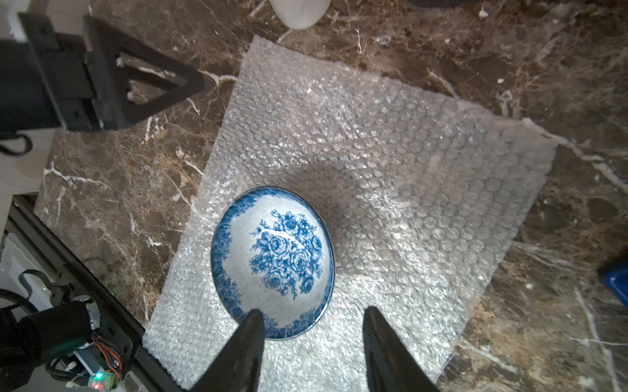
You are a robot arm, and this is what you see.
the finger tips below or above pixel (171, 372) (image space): Above
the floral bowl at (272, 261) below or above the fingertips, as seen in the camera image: Above
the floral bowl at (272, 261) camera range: 22.2 cm
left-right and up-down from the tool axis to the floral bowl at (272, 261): Left: 4.2 cm and down: 6.7 cm
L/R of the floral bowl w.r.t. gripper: Left
